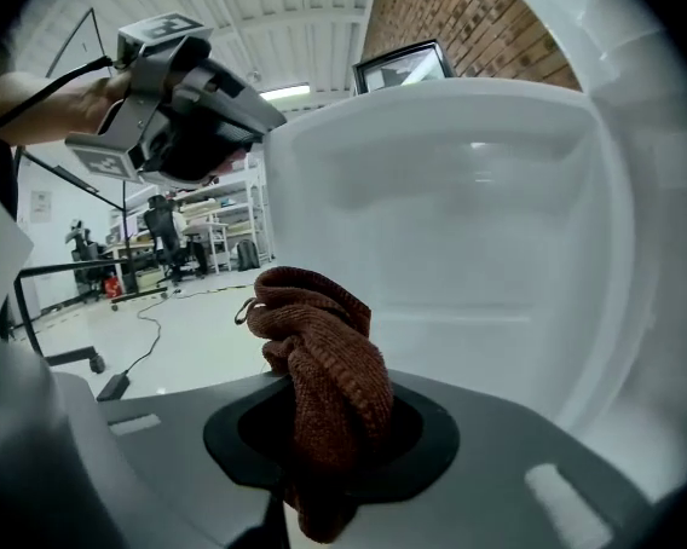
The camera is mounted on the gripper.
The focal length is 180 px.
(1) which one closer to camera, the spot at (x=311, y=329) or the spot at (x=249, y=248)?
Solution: Going with the spot at (x=311, y=329).
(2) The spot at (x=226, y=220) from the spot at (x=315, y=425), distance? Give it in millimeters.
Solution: The distance is about 3468 mm.
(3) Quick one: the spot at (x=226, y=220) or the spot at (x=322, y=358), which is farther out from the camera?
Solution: The more distant is the spot at (x=226, y=220).
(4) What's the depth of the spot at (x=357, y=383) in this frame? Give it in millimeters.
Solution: The depth is 65 mm.
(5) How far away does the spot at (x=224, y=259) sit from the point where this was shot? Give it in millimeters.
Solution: I'd say 2698 mm.
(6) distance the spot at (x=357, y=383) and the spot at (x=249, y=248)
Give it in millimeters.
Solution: It's about 2993 mm.
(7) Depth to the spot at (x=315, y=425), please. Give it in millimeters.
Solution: Approximately 61 mm.
